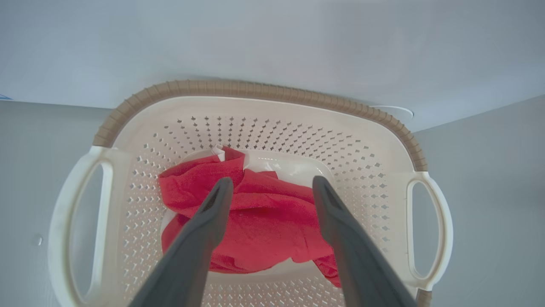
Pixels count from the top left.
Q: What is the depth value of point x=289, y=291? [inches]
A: Roughly 9.9 inches from the viewpoint.
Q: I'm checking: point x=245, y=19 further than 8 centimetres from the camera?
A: yep
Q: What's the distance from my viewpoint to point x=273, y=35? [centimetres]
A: Its depth is about 14.0 centimetres.
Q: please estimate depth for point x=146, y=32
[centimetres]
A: The camera is 13.6 centimetres from point x=146, y=32.
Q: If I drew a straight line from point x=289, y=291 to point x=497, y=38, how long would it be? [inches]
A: The distance is about 12.1 inches.
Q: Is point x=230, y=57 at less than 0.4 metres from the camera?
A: yep
